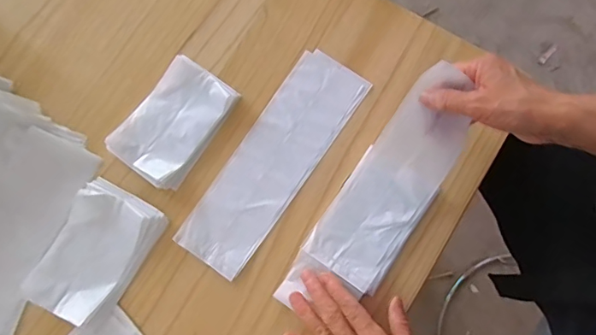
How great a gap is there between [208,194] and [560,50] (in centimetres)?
82.4

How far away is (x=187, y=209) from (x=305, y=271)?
0.465 feet

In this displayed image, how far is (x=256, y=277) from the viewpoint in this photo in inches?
19.88

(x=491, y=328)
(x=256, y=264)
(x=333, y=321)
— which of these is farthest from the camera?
(x=491, y=328)

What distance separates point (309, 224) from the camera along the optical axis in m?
0.514

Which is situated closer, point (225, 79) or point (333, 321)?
point (333, 321)

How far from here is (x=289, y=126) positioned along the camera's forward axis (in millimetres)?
527

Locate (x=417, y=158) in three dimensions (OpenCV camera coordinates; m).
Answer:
(0.120, -0.009, 0.484)

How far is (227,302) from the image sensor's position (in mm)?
501

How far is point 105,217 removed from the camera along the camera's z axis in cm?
51.2

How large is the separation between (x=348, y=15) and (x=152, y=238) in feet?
1.042

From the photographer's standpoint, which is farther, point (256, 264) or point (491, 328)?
point (491, 328)

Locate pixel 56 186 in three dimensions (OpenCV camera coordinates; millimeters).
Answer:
(-250, 20, 528)

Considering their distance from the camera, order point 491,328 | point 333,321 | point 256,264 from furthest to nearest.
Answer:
point 491,328 > point 256,264 > point 333,321

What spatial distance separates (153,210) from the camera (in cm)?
51.0

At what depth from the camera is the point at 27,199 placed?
1.712 ft

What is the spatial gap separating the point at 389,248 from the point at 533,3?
0.755 metres

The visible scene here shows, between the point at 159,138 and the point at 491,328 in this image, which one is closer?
the point at 159,138

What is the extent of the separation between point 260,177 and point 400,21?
23.1 cm

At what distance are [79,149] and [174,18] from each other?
179mm

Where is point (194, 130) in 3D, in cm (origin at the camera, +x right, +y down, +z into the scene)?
(-10.9, -4.0, 52.6)

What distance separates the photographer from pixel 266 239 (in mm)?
512

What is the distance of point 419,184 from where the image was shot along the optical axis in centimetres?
49.2
